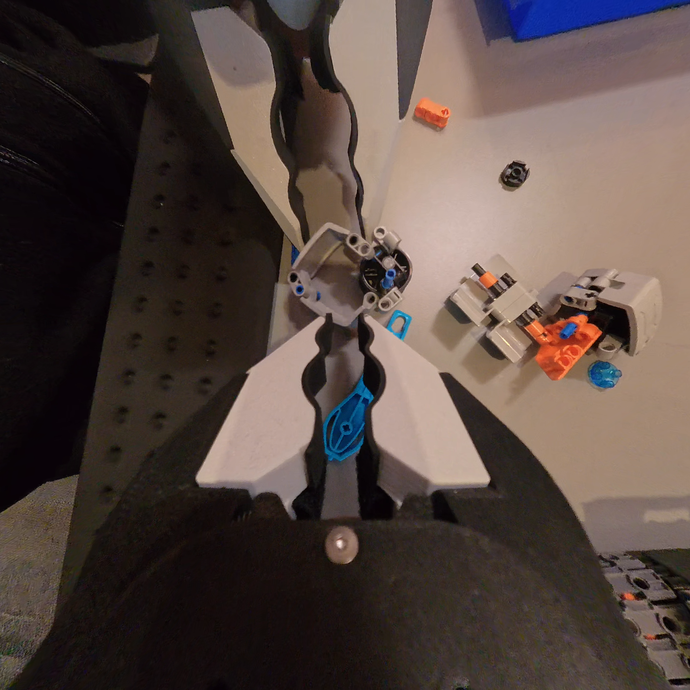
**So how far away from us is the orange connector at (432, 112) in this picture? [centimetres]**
19 centimetres

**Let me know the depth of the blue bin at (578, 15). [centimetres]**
19 centimetres

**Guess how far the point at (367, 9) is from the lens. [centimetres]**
10 centimetres

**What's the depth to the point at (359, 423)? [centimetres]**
17 centimetres

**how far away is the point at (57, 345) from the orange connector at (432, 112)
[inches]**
11 inches

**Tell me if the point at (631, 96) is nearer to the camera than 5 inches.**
No

